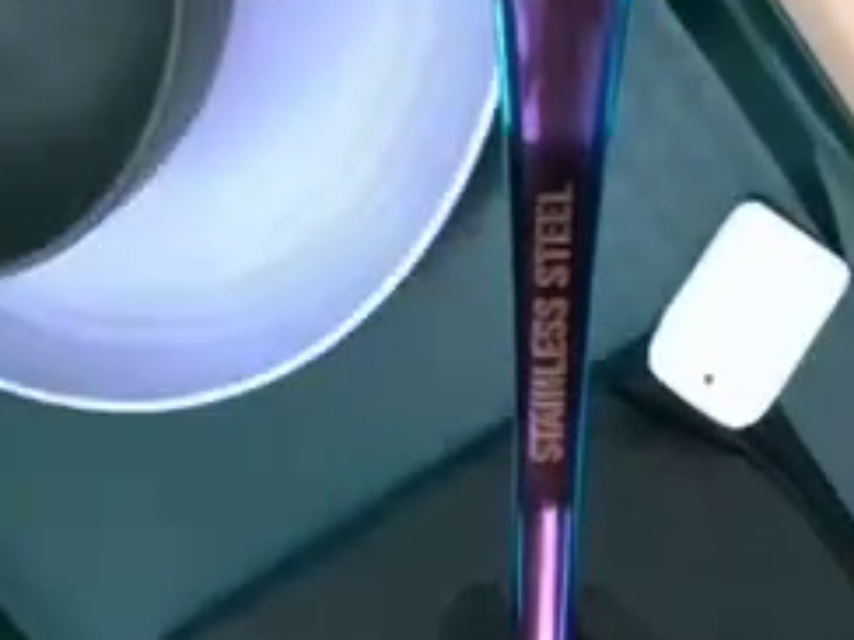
Q1. From this photo, how wide is the small white tag, in meters? Tell me briefly.
A1. About 0.035 m, judging by the image.

Q2. Estimate the distance between the camera and the small white tag. (in meters) Tell me briefly.
A2. About 0.284 m.

Q3. longest dimension the small white tag
(in meters) Tell me briefly.
A3. I make the small white tag about 0.051 m.

